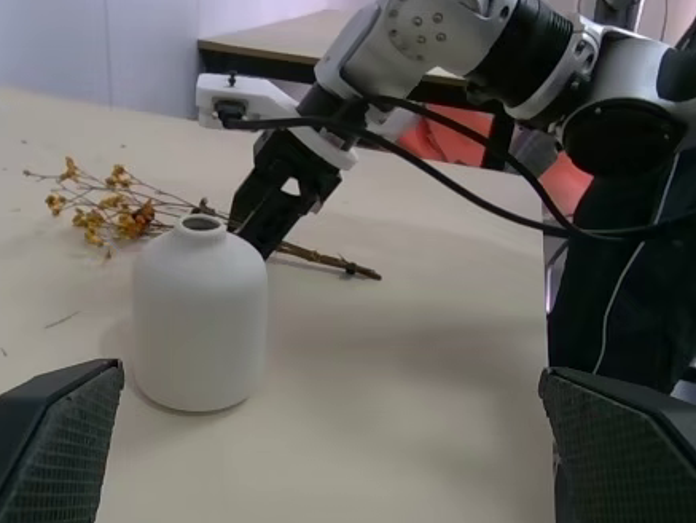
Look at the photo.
Operator: What's the real length of the squat vase, longest dimension? Tell me briefly.
Robot: Physically, the squat vase is about 102 millimetres in length.
Operator: Give your best guess for how wide the squat vase is. Answer in a sentence.
Robot: The physical width of the squat vase comes out to 69 millimetres.
Operator: Say the depth of the squat vase. Answer in a sentence.
Robot: The picture puts the squat vase at a depth of 307 millimetres.
